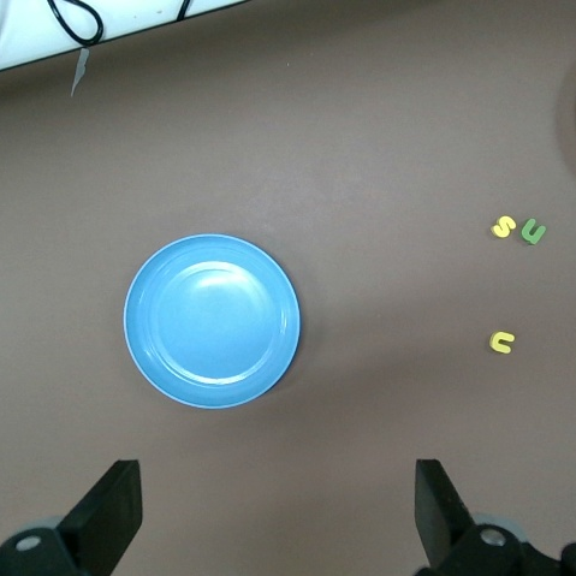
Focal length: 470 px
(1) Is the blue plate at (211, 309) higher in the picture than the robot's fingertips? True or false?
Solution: True
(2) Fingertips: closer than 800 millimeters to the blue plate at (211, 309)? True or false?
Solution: True
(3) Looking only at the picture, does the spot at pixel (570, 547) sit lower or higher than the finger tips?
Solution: Lower
